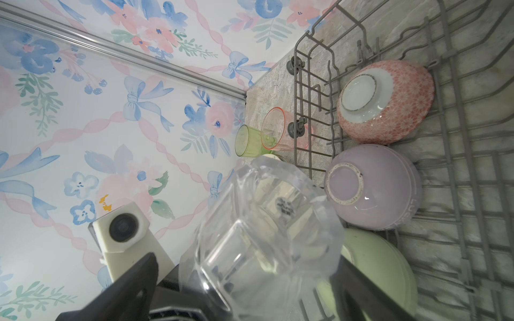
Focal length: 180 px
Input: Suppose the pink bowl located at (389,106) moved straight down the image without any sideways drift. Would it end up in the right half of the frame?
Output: yes
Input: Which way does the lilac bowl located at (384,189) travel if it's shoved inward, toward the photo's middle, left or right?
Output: left
